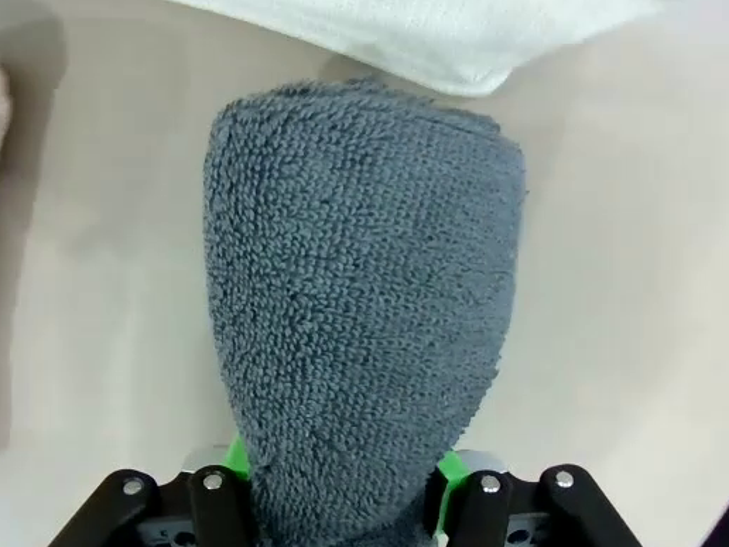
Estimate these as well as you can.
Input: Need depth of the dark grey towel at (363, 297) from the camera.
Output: Roughly 9.2 cm from the viewpoint.
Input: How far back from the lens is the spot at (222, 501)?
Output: Depth: 9.2 cm.
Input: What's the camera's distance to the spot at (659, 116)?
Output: Somewhere near 20.0 cm.
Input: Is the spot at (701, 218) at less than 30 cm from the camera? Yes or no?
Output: yes
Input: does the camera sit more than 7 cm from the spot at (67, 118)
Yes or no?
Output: yes
